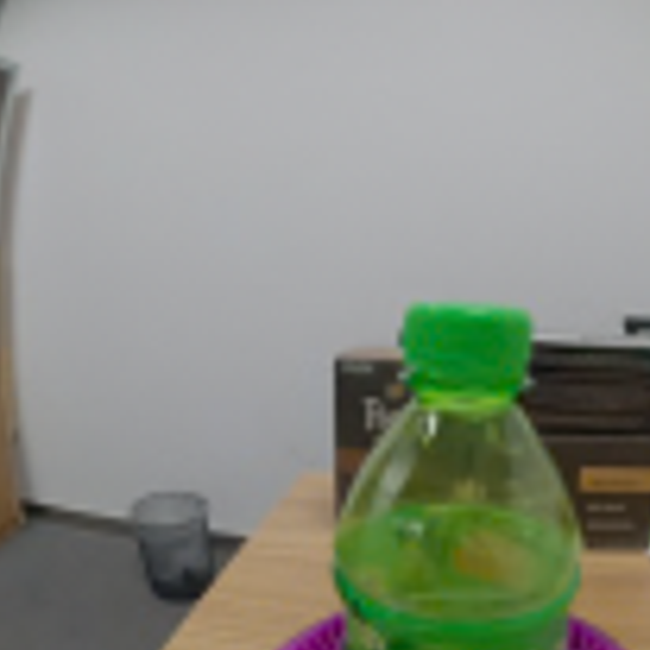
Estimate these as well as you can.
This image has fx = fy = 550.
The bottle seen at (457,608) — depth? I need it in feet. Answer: 0.3 feet
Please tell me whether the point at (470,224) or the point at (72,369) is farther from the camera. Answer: the point at (72,369)
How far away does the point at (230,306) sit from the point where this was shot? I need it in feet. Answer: 6.0 feet
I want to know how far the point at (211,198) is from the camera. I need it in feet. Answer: 6.0 feet
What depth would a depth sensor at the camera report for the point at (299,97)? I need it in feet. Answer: 5.6 feet
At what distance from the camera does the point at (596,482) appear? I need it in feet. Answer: 1.2 feet
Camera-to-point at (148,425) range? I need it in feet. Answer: 6.4 feet
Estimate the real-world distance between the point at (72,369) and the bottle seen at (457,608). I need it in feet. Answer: 7.2 feet
